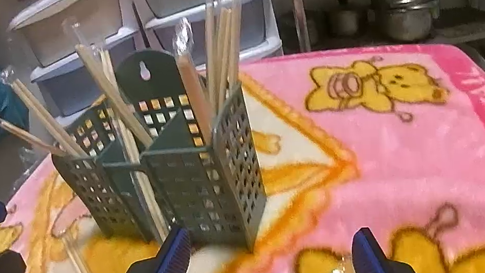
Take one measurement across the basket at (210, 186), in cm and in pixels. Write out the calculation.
True span ≈ 16.3 cm
Edges: (172, 56), (220, 243)
Span in pixels = √((220 − 172)² + (243 − 56)²) = 193 px
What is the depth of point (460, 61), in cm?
46.7
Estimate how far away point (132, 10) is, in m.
0.720
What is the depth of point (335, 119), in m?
0.391
